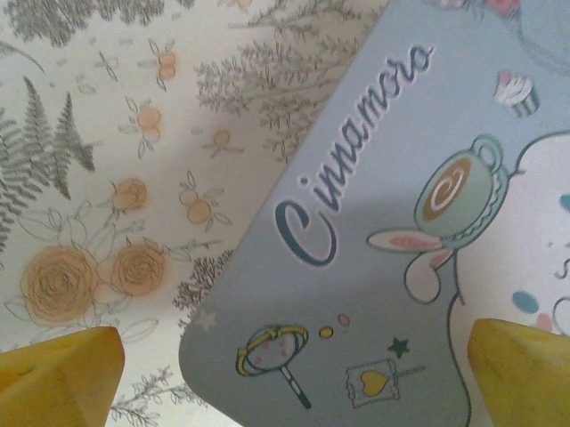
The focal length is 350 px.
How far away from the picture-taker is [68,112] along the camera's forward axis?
194 mm

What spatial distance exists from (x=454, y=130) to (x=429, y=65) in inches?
0.90

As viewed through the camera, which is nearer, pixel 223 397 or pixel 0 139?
pixel 223 397

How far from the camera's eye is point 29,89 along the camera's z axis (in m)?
0.20

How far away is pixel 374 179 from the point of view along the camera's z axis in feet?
0.35

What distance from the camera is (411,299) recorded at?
10.2cm

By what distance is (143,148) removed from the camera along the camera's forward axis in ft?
0.62

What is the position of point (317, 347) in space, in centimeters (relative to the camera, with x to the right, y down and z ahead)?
(0.8, 3.8, 10.0)

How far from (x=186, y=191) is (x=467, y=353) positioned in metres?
0.15

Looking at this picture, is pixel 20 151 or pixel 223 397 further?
pixel 20 151

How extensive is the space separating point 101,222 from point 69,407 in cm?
12.7

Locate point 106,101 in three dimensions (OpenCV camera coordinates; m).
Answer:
(-0.103, -0.064, 0.195)

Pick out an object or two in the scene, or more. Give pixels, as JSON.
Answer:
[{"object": "pale blue tin", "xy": [375, 222]}]

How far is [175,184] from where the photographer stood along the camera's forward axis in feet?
0.61

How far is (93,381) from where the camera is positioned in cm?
8.3

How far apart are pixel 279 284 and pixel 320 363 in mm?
25

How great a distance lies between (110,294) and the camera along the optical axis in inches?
6.97
